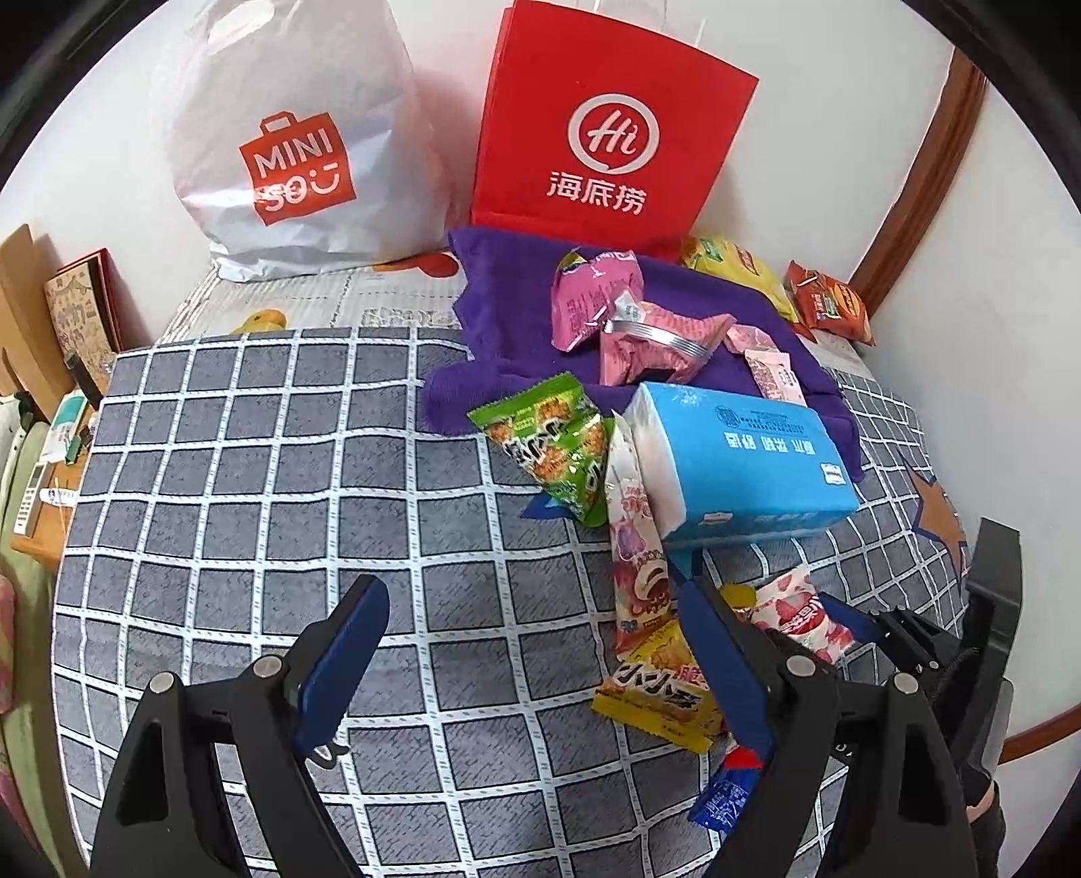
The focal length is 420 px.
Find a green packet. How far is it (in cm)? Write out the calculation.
Position in the image: (555, 446)
Endpoints: (530, 474), (595, 406)
Size in pixels = √((595 − 530)² + (474 − 406)²) = 94 px
Real size ≈ 5.0 cm
Distance from the camera = focal length × real size ÷ size in pixels = 420 × 5.0 ÷ 94 = 22.3 cm
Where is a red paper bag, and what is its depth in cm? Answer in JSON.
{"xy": [609, 136], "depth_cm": 27.8}
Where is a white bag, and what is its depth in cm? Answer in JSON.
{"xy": [298, 149], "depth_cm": 21.0}
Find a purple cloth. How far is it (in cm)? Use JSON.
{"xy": [514, 325], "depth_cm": 28.4}
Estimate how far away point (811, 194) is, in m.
0.418
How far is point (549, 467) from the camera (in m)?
0.218
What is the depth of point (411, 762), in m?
0.140
